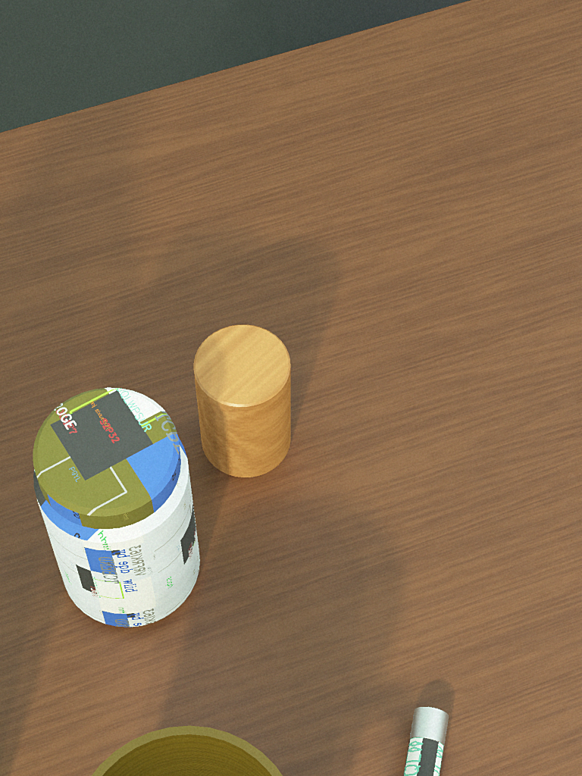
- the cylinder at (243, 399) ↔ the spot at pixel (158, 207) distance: 6.7 inches
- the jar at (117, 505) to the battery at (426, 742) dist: 6.4 inches
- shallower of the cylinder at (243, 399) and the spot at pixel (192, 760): the spot at pixel (192, 760)
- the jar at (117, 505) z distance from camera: 22.1 inches
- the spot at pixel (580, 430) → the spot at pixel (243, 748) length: 10.3 inches
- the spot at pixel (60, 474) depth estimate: 22.4 inches
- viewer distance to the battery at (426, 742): 24.2 inches
